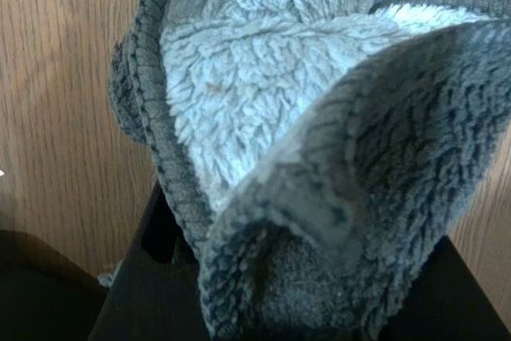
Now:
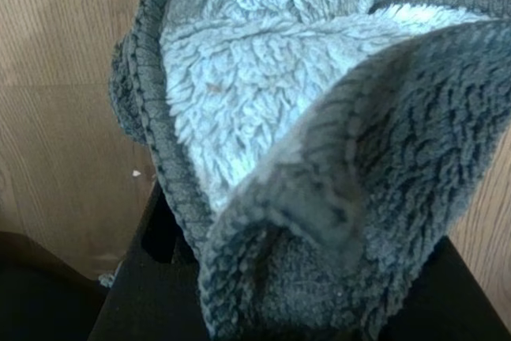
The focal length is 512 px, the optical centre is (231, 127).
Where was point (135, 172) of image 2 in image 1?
[1, 172]
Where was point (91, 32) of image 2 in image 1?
out of view
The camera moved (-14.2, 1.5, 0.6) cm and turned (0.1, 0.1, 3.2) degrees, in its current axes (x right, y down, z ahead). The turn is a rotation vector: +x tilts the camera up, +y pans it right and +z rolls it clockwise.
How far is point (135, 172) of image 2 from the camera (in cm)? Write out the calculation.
Same point in image 1: (1, 172)
Lens distortion: small
Without the rotation = (1, 172) rotated by (-0.1, -0.1, -3.2) degrees = (3, 186)
Shift in x = 3 - 135 = -132 px
Pixels from centre = 3 - 231 = -228 px
Depth = (focal length × move right - pixels from centre × move ahead) / shift = (512 × (-14.2) - (-228) × 0.6) / (-132) = (-7270.4 - (-136.8)) / (-132) = -7133.6 / (-132) = 54.0 cm
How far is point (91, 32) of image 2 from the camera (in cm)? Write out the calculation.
Same point in image 1: out of view, so can't triangulate
Depth by eye ≈ 47.9 cm
